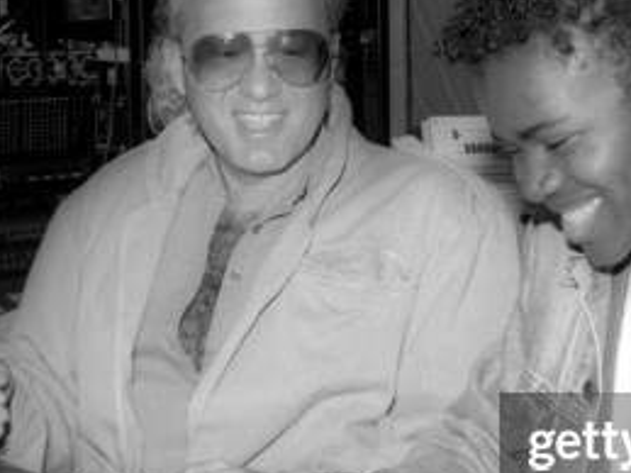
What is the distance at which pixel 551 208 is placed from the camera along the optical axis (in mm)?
2174

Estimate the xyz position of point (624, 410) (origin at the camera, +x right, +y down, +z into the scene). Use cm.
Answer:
(36, 20, 234)

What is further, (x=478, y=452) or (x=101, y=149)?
(x=101, y=149)

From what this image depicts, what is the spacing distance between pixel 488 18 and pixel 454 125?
1186 millimetres

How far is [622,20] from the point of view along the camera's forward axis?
209 centimetres

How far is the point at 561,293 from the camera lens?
95.3 inches

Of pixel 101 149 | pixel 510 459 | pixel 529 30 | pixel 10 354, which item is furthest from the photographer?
pixel 101 149

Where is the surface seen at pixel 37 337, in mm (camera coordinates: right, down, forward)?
(-405, 148, 2969)

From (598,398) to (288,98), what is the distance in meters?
0.65

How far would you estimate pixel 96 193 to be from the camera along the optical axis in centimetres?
304

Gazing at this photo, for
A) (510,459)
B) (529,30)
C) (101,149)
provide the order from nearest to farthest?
1. (529,30)
2. (510,459)
3. (101,149)

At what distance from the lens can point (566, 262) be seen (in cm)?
242

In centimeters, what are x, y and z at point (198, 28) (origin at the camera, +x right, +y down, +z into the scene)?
(-16, -28, 275)

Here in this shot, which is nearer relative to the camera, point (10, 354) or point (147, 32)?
point (10, 354)

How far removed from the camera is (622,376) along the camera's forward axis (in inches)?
92.1

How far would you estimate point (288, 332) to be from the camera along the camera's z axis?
2753 mm

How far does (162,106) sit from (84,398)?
0.47 m

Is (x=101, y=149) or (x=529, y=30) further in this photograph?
(x=101, y=149)

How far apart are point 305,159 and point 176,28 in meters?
0.26

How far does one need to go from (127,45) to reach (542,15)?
315 cm

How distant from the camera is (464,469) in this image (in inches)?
98.9

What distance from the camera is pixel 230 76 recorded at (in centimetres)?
274

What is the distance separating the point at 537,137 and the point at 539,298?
0.41 metres
